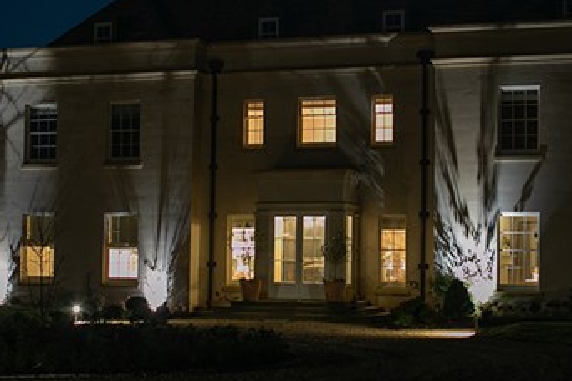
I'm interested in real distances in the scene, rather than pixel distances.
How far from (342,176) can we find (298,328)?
6.03m

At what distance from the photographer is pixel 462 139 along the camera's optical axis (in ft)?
85.6

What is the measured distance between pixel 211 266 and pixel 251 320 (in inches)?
137

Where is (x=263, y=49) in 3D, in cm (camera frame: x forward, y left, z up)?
(2833, 60, 379)

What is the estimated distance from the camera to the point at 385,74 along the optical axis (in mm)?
27231

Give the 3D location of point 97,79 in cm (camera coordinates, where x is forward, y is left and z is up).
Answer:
(2898, 516, 305)

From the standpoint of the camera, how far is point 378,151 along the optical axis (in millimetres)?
27215

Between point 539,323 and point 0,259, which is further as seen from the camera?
point 0,259

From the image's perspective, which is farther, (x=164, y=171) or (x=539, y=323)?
(x=164, y=171)

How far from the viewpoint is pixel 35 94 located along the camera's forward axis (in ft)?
97.3

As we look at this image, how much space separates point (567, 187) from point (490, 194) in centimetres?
183

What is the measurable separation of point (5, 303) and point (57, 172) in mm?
3810

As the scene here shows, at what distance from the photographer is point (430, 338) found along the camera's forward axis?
1951cm

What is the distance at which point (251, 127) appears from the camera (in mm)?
28498

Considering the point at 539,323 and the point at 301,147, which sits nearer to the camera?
the point at 539,323

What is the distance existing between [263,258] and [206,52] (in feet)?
19.4

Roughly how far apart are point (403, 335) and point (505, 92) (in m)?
8.45

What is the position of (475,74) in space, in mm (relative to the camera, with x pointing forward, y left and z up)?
(26207, -4727, 2891)

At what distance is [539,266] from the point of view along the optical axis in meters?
25.1

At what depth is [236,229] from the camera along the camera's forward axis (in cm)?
2837

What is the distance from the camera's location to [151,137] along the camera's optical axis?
28.4m
